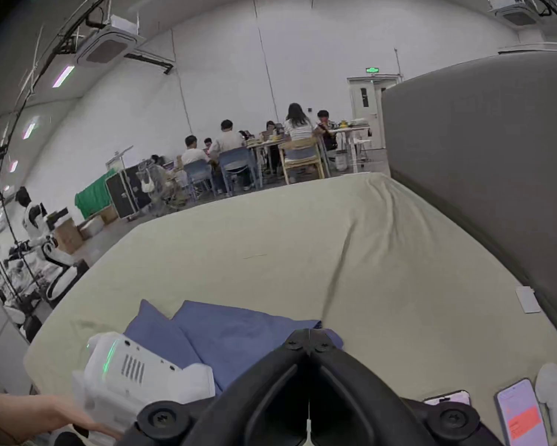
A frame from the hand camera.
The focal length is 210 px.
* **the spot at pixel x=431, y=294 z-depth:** 33.7 centimetres.
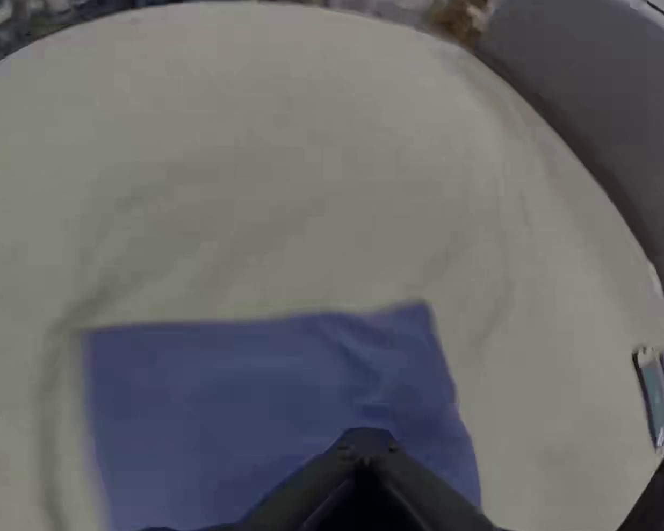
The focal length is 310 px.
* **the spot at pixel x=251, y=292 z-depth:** 21.8 centimetres.
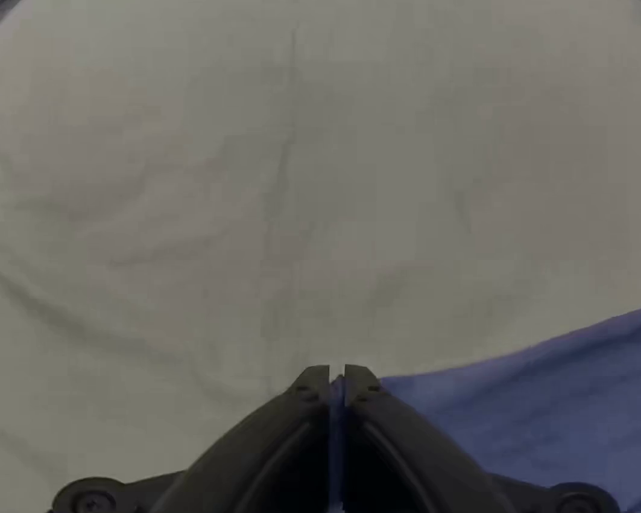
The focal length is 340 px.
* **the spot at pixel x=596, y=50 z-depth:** 33.7 centimetres.
